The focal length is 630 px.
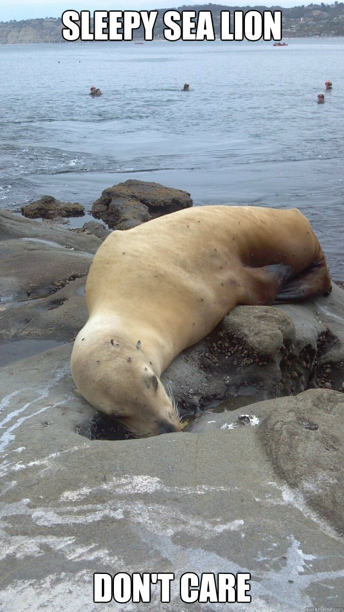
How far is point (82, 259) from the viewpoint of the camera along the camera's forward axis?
6199 millimetres

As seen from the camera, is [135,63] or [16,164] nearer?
[16,164]

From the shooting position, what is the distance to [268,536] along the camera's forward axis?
2.12 meters

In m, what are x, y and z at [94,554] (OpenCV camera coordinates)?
(-0.25, 0.82, 2.06)

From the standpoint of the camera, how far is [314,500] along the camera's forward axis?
2.27 meters

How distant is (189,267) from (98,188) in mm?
8104

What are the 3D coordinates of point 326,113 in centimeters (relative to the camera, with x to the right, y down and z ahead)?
(573, -711, 2320)

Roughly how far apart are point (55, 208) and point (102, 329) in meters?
7.09

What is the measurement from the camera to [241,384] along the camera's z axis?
3.96 meters

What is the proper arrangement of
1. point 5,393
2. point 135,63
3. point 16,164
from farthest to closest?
point 135,63
point 16,164
point 5,393

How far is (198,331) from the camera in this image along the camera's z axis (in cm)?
412

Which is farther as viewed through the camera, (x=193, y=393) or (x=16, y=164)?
(x=16, y=164)

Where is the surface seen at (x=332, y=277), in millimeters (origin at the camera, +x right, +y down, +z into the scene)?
(1979, -354, 7742)

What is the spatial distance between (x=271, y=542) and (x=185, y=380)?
5.94 ft

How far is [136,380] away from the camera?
319 centimetres

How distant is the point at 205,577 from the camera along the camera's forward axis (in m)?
1.94

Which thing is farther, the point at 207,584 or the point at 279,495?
the point at 279,495

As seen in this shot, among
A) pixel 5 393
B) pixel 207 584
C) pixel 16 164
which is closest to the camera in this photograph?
pixel 207 584

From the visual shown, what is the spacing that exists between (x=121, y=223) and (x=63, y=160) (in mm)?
6633

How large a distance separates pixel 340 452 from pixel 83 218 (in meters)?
7.96

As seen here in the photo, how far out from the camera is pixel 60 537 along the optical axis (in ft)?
7.13

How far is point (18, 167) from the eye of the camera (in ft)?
46.8

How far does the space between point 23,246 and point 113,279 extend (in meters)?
2.82
